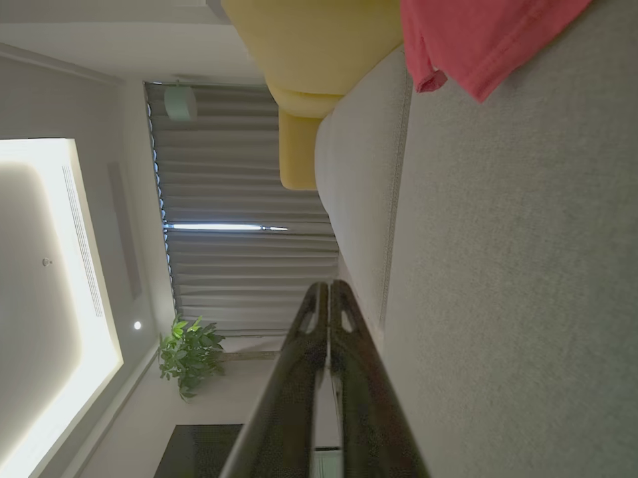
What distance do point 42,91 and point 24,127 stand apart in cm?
33.7

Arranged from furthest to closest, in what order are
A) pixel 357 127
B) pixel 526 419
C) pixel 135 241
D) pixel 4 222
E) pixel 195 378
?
pixel 135 241 → pixel 195 378 → pixel 4 222 → pixel 357 127 → pixel 526 419

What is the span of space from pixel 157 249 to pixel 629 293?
165.53 inches

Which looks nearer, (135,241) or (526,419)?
(526,419)

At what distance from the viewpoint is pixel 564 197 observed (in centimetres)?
14.0

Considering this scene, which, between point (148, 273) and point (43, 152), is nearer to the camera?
point (43, 152)

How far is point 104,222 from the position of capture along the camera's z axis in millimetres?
3149

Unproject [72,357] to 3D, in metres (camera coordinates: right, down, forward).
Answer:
(-2.199, 1.054, 2.825)

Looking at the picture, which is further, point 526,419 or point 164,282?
point 164,282

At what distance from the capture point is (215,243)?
3883mm

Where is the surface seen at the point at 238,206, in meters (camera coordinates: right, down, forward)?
(-0.905, -0.369, 3.768)

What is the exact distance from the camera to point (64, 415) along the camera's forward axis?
2554 millimetres

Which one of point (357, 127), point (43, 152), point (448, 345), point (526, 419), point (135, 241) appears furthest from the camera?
point (135, 241)

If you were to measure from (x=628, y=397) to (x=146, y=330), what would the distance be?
451.7 cm

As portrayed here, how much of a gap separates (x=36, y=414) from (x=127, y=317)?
4.008 ft

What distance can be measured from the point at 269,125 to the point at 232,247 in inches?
56.51

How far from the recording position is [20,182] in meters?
2.36

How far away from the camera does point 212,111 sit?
3.49 meters

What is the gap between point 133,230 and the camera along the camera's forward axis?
3.66 meters

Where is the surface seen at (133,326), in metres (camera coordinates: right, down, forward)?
(-2.084, 0.981, 3.619)

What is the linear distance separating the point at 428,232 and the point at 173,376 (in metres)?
3.80

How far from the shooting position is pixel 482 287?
19.4 cm

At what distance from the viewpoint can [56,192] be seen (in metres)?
2.70
